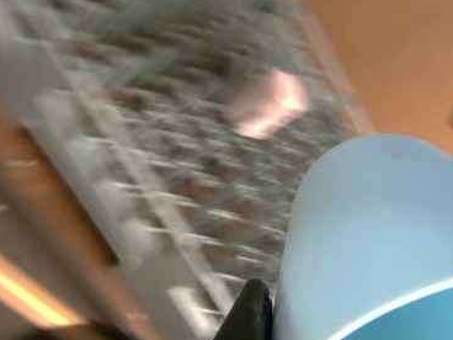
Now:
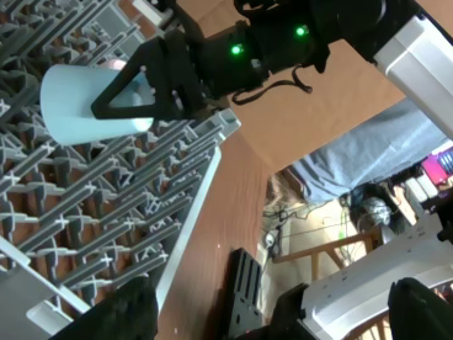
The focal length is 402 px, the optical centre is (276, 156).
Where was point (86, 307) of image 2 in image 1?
[220, 301]
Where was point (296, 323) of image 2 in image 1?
moved
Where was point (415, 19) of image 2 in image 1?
moved
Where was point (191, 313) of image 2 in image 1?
hidden
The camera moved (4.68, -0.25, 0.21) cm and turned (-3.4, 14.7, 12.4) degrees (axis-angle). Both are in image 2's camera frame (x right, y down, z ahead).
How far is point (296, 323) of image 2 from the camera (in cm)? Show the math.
Match in image 1: it moved, so can't triangulate
Depth by eye ≈ 48.9 cm
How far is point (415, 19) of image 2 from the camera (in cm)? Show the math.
Match in image 1: it moved, so can't triangulate
Depth by eye ≈ 32.1 cm
